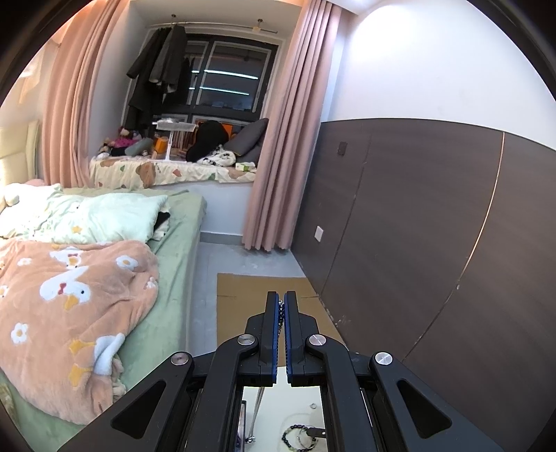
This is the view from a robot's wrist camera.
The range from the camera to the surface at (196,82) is 186.5 centimetres.
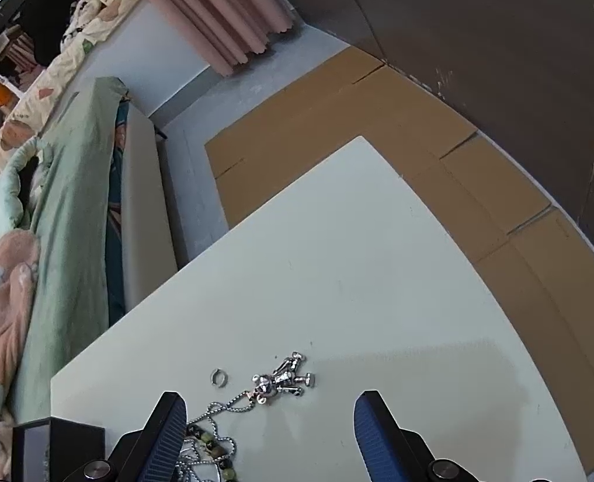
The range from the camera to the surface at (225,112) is 133.2 centimetres.
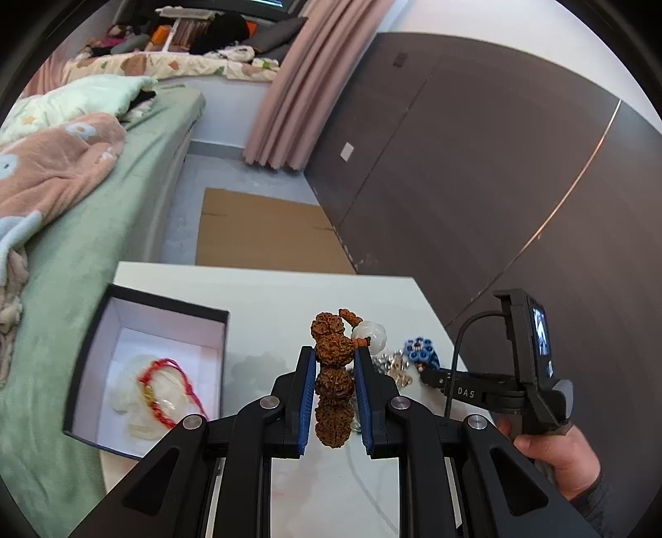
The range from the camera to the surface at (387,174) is 95.4 centimetres.
